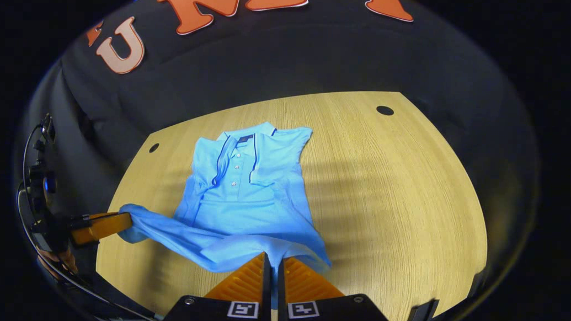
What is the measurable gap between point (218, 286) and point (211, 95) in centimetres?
64.1

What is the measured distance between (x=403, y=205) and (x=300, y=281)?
0.26 metres

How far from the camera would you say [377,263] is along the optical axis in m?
0.20

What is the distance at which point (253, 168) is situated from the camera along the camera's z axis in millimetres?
367

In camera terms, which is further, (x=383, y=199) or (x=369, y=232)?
(x=383, y=199)

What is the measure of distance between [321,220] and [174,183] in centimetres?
38.0

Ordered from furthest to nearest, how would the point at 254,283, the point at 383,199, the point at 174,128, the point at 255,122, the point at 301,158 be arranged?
the point at 174,128
the point at 255,122
the point at 301,158
the point at 383,199
the point at 254,283

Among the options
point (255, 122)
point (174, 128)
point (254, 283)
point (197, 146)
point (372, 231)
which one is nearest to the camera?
point (254, 283)

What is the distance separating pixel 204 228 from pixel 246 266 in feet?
0.74

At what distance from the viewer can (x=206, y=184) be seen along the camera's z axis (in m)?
0.35

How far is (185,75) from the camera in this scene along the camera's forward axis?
1.504 ft

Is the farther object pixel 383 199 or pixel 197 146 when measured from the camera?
pixel 197 146

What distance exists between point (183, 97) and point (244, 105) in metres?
0.24

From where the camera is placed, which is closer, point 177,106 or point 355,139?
point 355,139

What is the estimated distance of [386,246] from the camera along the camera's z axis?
0.21 metres

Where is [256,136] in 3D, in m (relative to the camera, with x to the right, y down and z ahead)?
(-0.069, -0.068, 0.427)

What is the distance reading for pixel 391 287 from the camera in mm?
159

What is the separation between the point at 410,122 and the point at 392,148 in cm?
15.2

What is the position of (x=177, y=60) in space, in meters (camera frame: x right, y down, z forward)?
(-0.330, -0.382, 0.399)

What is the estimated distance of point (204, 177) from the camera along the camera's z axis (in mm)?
362

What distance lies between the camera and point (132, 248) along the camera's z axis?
0.862ft

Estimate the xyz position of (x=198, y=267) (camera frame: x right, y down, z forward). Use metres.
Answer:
(-0.152, 0.211, 0.229)

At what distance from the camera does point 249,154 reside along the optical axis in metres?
0.40
